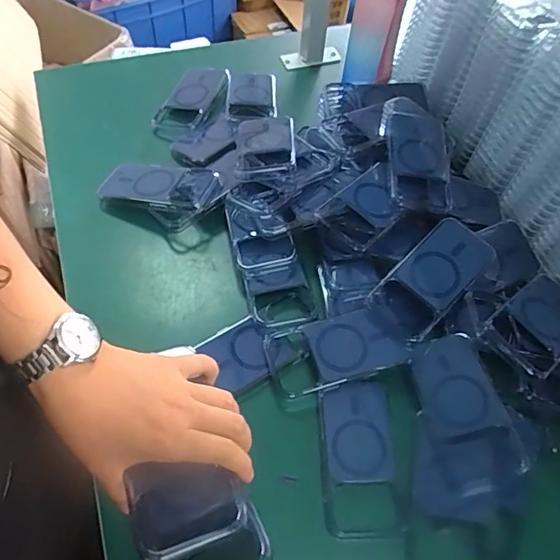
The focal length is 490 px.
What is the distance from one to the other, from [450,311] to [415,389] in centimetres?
9.3

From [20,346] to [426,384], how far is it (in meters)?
0.396

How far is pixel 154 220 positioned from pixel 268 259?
6.16 inches

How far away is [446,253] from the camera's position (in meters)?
0.557

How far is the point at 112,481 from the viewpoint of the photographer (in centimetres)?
33.8

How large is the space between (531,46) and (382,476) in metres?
0.505

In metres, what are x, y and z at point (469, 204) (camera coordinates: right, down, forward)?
(0.251, -0.100, 0.653)

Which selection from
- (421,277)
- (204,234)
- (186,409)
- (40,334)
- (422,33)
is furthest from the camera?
(422,33)

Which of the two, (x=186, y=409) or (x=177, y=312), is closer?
(x=186, y=409)

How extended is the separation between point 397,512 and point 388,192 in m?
0.348

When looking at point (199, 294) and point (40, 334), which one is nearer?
point (40, 334)

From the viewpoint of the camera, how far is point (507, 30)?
59.0 centimetres

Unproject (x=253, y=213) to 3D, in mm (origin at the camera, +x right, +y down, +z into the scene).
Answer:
(-32, -80, 589)

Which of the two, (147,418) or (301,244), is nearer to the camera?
(147,418)

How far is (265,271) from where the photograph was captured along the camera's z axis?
0.587 m

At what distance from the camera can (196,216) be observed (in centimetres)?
62.6

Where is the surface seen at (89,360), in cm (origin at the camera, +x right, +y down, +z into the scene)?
(-12.3, 5.2, 31.8)

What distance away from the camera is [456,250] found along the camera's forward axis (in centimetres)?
55.8

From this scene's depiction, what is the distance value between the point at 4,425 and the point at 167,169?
1.223ft

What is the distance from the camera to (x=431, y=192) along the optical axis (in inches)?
23.29

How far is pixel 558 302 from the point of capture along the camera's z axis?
0.553 metres

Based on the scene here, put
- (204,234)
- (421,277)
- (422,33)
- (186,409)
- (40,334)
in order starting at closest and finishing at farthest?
1. (40,334)
2. (186,409)
3. (421,277)
4. (204,234)
5. (422,33)

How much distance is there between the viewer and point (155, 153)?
69.1 centimetres
